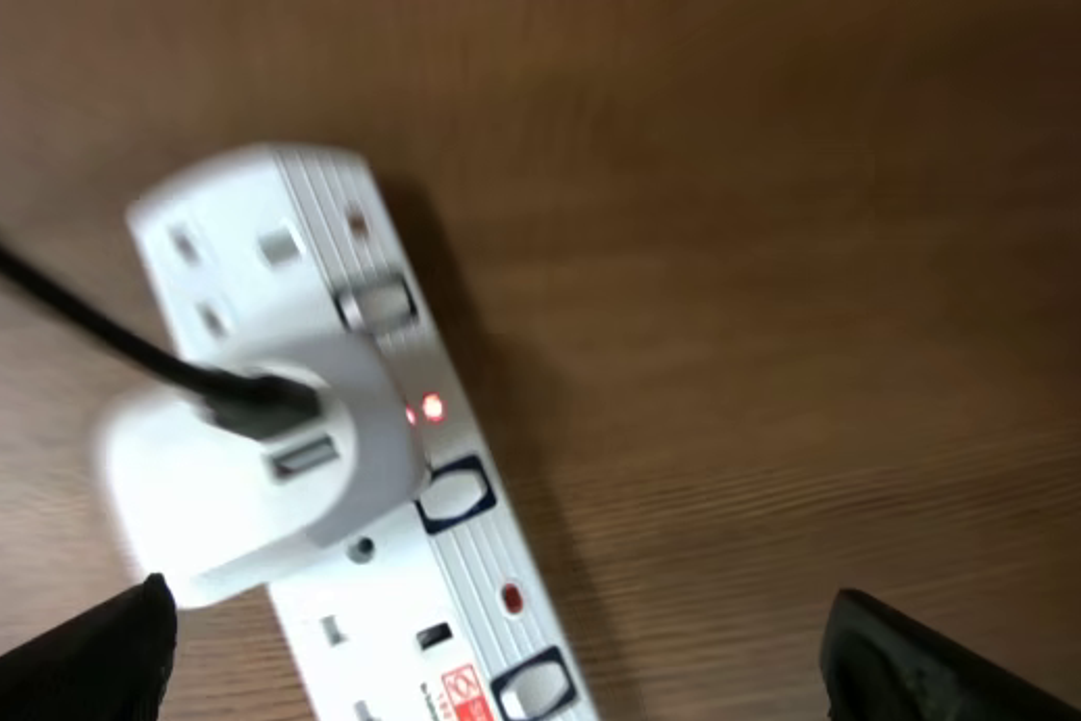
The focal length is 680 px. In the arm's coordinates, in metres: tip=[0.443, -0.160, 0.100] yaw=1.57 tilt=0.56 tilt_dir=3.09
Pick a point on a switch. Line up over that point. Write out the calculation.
Switch: pixel (378, 303)
Going straight down, the gripper lands at: (491, 548)
Error right in the picture ≈ -0.031 m
Error up in the picture ≈ 0.065 m
Picture right, in the arm's axes = (cos(yaw), sin(yaw)) = (cos(1.57), sin(1.57)) = (0.001, 1.000)
Picture up, in the arm's axes = (-sin(yaw), cos(yaw)) = (-1.000, 0.001)
Move = error right * picture right + error up * picture up = -0.031 * (0.001, 1.000) + 0.065 * (-1.000, 0.001) = (-0.065, -0.031) m
Goal = tip + move = (0.443, -0.160) + (-0.065, -0.031) = (0.378, -0.191) m
Distance to move = sqrt((-0.065)^2 + (-0.031)^2) = 0.072 m
Lined up before the move (within 0.02 m)? 0.072 >= 0.02, so no
